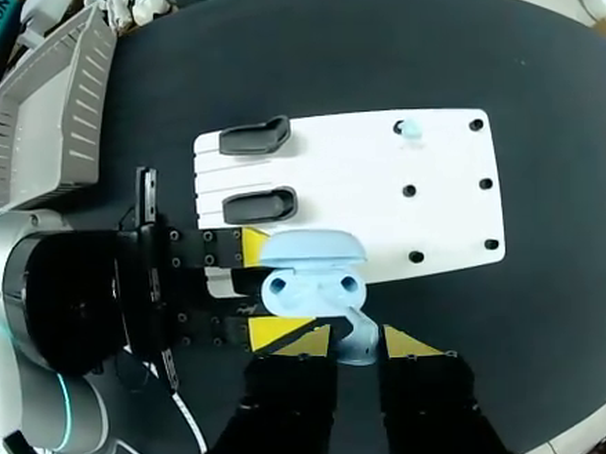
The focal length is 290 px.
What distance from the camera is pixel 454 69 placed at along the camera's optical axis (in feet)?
0.81

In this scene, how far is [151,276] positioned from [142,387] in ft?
0.89

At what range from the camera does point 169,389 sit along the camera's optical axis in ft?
0.50

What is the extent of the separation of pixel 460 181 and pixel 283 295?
0.677ft

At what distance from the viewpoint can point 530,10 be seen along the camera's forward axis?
228 millimetres

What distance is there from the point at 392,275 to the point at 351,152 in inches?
4.69

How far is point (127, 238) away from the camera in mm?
139

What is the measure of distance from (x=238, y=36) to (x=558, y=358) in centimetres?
56.7

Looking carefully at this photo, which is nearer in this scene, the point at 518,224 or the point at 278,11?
the point at 518,224

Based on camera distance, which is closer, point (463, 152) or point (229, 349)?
point (463, 152)

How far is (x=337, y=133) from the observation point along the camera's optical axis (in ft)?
0.84

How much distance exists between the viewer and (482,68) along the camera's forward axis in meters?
0.24

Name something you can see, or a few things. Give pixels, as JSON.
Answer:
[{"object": "small pale blue earbud", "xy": [356, 348]}]

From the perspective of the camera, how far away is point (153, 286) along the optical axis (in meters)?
0.15

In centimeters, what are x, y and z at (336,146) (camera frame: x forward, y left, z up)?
(25.7, -2.9, 7.3)

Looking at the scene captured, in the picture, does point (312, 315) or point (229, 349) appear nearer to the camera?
point (312, 315)

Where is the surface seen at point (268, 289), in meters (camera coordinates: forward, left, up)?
(0.135, 0.017, -0.029)

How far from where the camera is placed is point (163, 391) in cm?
29.9
